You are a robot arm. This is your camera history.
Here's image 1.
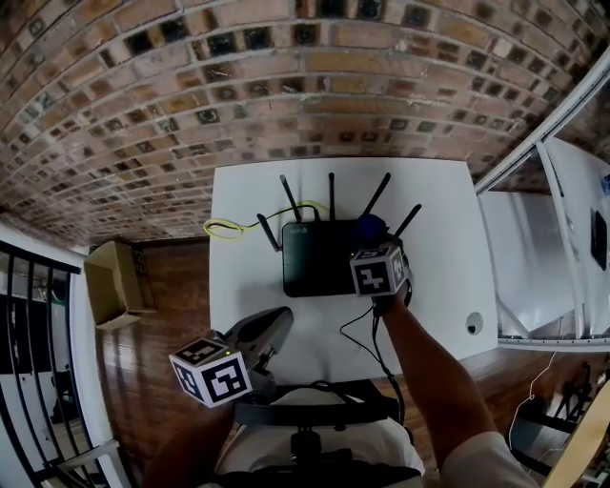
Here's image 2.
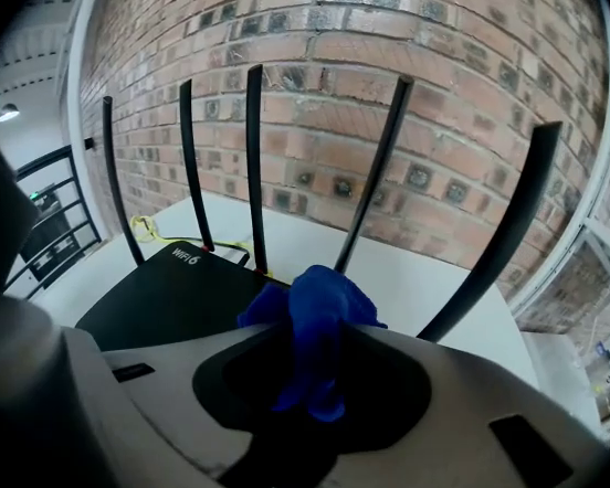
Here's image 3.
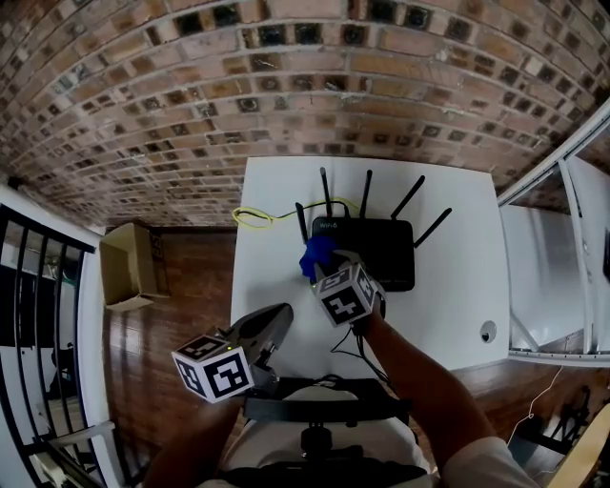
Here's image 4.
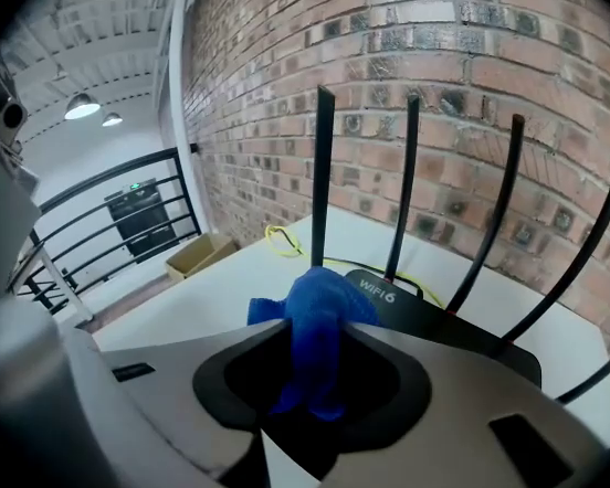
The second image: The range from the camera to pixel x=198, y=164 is 0.39 meters.
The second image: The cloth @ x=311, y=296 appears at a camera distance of 0.10 meters.
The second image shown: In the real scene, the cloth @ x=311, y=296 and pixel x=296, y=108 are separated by 0.32 meters, point to point.
